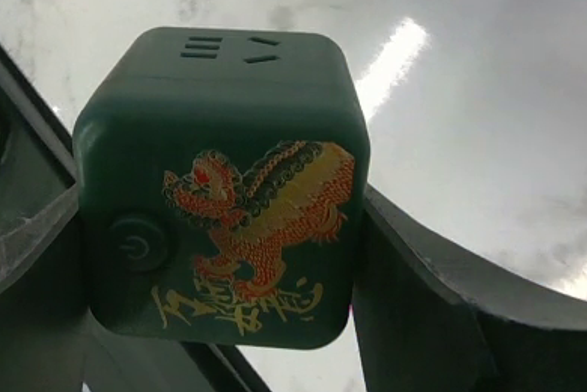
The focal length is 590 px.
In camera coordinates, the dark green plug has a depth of 10.8 centimetres.
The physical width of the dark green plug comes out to 5.5 centimetres.
